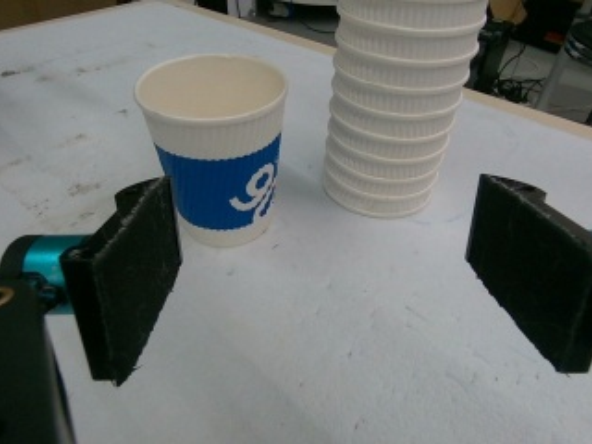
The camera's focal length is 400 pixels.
(1) Check if point column 111, row 204 is closer to camera than point column 226, row 123. Format: JSON
Solution: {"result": false}
(2) please estimate depth for the cup located at column 219, row 147
Give it in cm. Format: JSON
Solution: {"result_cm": 19.1}
(3) So how far away from us is point column 54, row 258 in this picture? Give it in cm. Format: JSON
Solution: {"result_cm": 7.8}
(4) How do point column 518, row 365 and point column 513, row 256 compare, which is closer to the camera? Format: JSON
Solution: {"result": "point column 513, row 256"}
(5) What depth would a depth sensor at the camera report for point column 513, row 215? Give it in cm. Format: JSON
Solution: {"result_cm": 9.2}
(6) Say the depth of point column 308, row 65. Give it in cm. Format: JSON
Solution: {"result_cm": 46.1}
